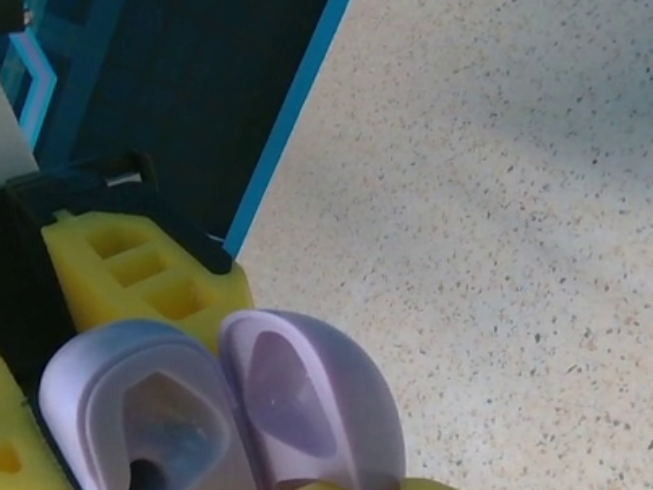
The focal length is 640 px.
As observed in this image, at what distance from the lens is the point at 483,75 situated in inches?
15.00

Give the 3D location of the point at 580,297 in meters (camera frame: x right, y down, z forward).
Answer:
(0.113, 0.023, 0.273)

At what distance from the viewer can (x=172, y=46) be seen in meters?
0.624

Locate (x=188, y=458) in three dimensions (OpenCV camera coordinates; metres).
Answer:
(-0.019, 0.030, 0.088)

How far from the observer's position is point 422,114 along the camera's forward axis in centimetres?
42.7

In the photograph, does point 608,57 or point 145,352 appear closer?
point 145,352

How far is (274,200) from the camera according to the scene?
0.599 meters

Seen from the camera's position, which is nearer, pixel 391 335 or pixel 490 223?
pixel 490 223

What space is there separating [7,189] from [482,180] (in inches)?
10.39

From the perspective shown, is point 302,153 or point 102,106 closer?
point 302,153

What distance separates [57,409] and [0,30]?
0.097m

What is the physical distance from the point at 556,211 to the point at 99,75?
1.539ft

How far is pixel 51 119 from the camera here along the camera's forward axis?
61.1 cm

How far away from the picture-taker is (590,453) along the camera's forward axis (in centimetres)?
24.7

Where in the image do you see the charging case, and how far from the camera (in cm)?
[146, 447], 8.6 cm

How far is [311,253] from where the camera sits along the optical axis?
0.506 m

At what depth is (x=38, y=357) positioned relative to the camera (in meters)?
0.155

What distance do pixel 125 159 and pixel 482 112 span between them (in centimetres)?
25.0
